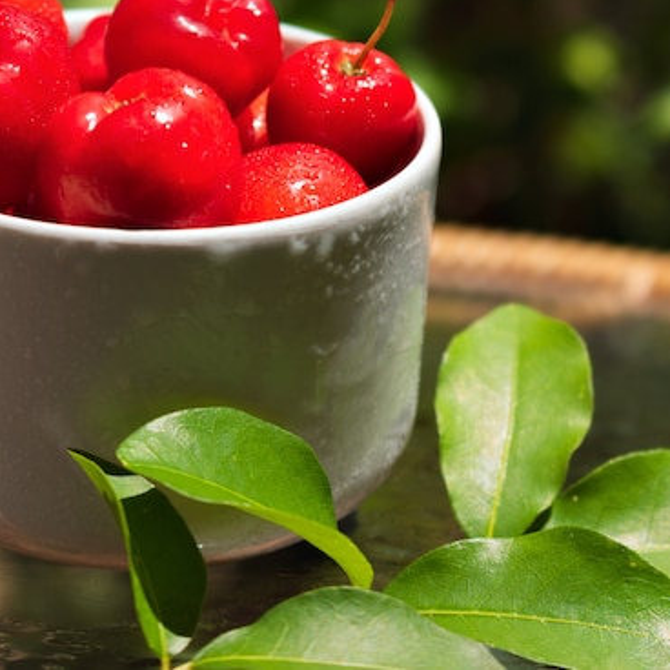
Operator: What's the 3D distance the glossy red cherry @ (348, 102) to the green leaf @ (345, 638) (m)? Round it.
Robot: 0.08 meters
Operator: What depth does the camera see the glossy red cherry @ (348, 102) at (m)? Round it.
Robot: 0.36 meters
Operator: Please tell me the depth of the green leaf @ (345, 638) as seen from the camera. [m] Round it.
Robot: 0.32 meters
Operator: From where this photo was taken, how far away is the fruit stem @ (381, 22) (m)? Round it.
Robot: 0.36 meters
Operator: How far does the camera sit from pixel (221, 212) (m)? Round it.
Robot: 0.34 meters
